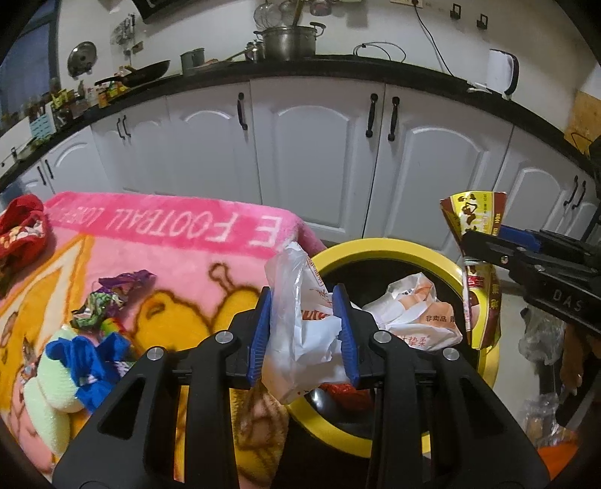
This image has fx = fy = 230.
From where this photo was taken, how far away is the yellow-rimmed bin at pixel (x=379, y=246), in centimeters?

29.9 centimeters

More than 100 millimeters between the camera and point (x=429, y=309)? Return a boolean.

True

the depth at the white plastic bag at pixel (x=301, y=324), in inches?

3.7 inches

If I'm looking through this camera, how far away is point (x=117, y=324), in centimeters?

13.8 centimeters

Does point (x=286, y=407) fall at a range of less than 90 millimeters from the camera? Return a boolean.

False

